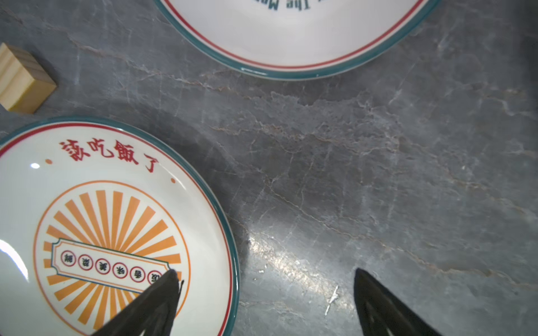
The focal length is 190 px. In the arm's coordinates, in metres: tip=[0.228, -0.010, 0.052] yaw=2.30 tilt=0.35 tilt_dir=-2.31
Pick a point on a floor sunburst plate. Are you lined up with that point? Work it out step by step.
Floor sunburst plate: at (87, 217)
Going straight down, the gripper lands at: (267, 233)
Gap right in the picture ≈ -0.139 m
Gap up in the picture ≈ 0.011 m
Picture right, in the arm's axes = (cos(yaw), sin(yaw)) = (cos(2.30), sin(2.30)) = (-0.666, 0.746)
Picture up, in the arm's axes = (-sin(yaw), cos(yaw)) = (-0.746, -0.666)
Move = gap right × picture right + gap up × picture up = -0.139 × (-0.666, 0.746) + 0.011 × (-0.746, -0.666) = (0.084, -0.111) m
New position = tip + move = (0.228, -0.010) + (0.084, -0.111) = (0.312, -0.121) m
Length of the move = √(0.084² + (-0.111)²) = 0.139 m
Lined up (within 0.02 m)? 0.139 ≥ 0.02, so no
